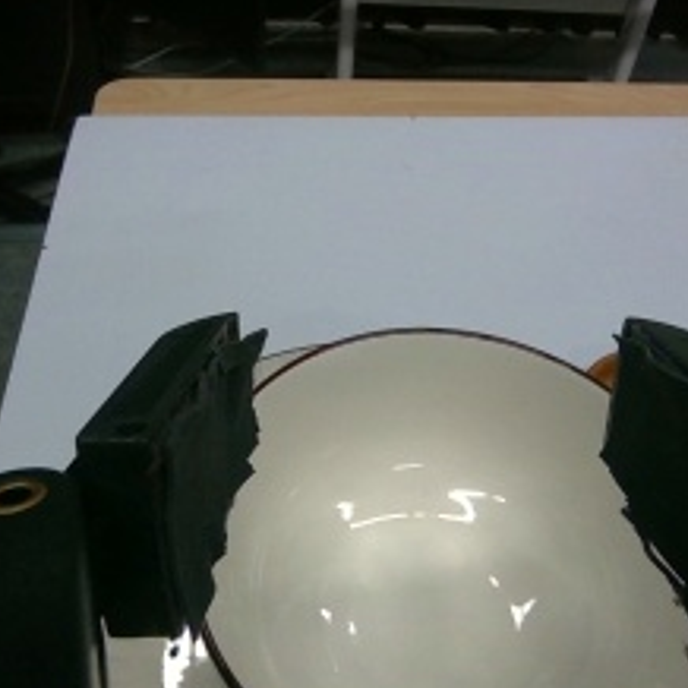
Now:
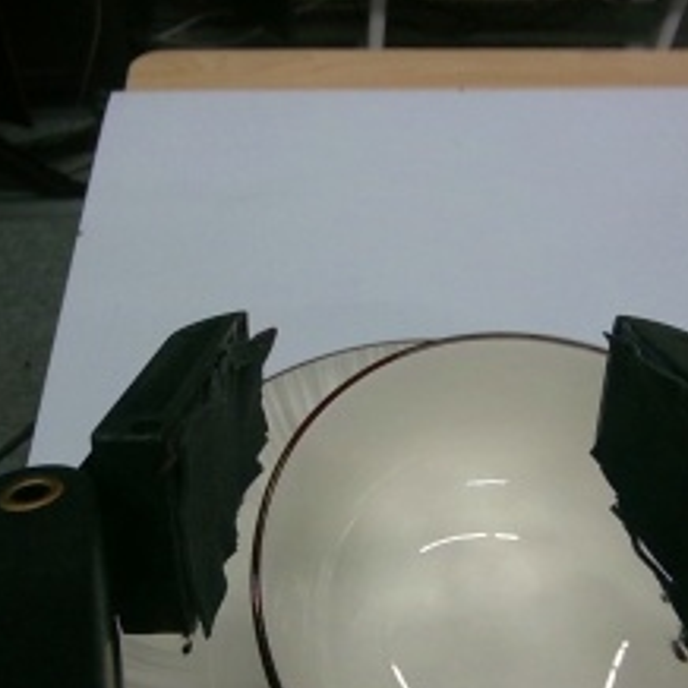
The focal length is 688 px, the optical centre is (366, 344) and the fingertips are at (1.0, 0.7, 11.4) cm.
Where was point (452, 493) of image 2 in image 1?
[406, 486]
